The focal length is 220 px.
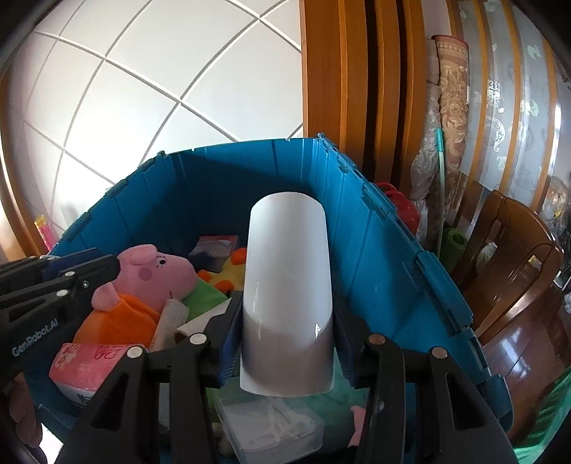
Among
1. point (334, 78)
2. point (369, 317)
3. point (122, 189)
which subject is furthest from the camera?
point (334, 78)

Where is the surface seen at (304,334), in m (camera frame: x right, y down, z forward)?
(0.008, 0.039, 0.085)

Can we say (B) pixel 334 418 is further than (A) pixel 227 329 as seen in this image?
Yes

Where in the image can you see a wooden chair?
(518, 271)

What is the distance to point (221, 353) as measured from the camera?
0.228 ft

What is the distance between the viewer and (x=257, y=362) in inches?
3.30

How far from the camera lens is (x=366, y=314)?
0.21m

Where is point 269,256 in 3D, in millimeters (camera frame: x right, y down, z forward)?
(-7, 7, 100)

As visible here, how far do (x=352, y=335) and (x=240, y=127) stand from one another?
799 millimetres

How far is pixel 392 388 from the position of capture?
0.159 ft

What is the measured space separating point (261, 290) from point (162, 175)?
470 millimetres

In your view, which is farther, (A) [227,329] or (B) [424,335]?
(B) [424,335]

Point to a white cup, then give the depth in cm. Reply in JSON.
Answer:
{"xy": [287, 285], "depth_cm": 9.3}

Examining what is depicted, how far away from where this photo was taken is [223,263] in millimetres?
506

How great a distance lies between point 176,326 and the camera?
0.19 meters

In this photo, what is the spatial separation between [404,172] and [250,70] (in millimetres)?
722

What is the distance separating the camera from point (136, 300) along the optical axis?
0.624ft

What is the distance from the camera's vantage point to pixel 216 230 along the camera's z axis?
0.60 m

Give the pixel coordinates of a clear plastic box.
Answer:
(271, 428)

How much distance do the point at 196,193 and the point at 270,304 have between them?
0.52 metres
